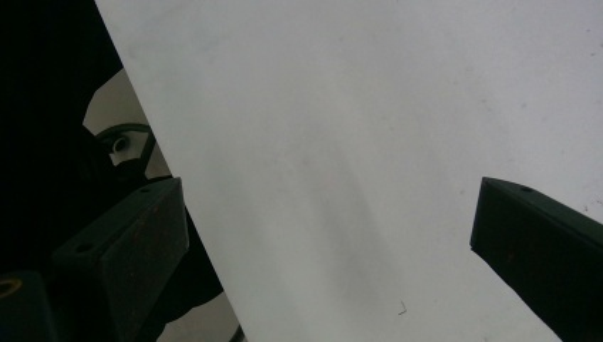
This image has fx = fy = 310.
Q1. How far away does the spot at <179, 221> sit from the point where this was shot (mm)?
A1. 93 millimeters

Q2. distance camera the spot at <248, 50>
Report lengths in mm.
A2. 201 millimeters

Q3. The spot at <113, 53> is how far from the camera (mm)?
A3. 423 millimeters

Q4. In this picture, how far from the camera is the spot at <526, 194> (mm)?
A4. 81 millimeters

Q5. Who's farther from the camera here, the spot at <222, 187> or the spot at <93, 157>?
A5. the spot at <93, 157>

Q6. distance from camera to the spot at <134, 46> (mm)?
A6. 207 millimeters

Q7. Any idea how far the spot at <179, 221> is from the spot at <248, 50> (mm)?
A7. 143 millimeters

